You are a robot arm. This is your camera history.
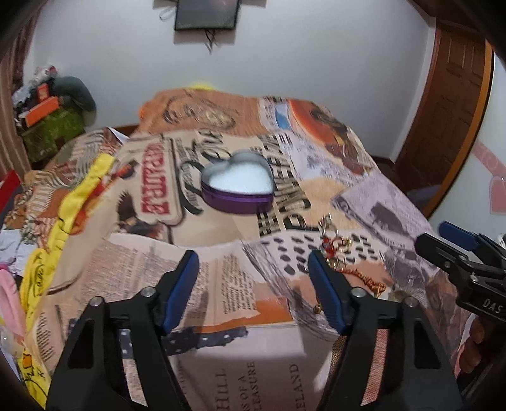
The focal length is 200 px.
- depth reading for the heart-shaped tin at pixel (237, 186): 25.3 centimetres.
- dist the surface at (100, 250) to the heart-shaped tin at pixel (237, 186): 19.1 centimetres.
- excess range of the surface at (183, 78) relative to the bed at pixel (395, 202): 76.5 centimetres.
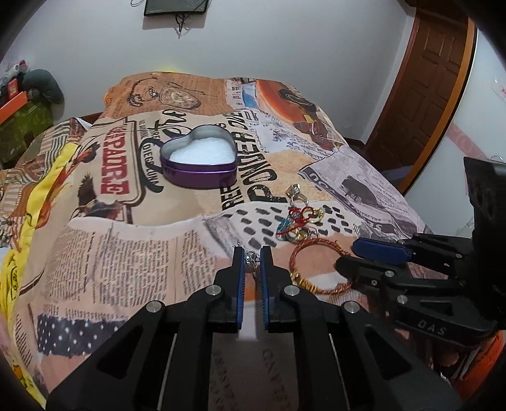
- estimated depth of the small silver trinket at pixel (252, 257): 14.5 centimetres.
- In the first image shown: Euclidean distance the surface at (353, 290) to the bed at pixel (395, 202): 36.5 centimetres.
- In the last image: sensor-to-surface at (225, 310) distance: 7.0 centimetres.
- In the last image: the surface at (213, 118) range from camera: 36.7 centimetres.
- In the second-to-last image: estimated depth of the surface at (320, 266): 9.4 centimetres.
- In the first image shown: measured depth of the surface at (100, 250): 16.4 centimetres.
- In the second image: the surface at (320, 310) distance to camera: 6.5 centimetres.
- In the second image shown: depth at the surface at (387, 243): 14.1 centimetres.
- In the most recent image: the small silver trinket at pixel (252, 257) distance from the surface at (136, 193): 15.8 centimetres.
